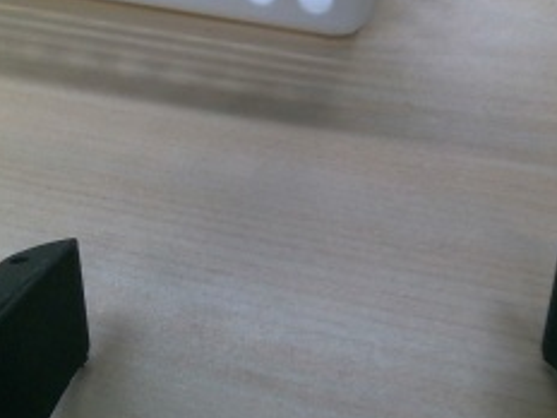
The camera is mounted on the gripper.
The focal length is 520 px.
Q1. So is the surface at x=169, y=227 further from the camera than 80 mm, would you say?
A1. Yep

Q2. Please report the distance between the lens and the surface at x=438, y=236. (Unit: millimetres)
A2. 115

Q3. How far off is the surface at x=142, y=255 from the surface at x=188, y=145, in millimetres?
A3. 31

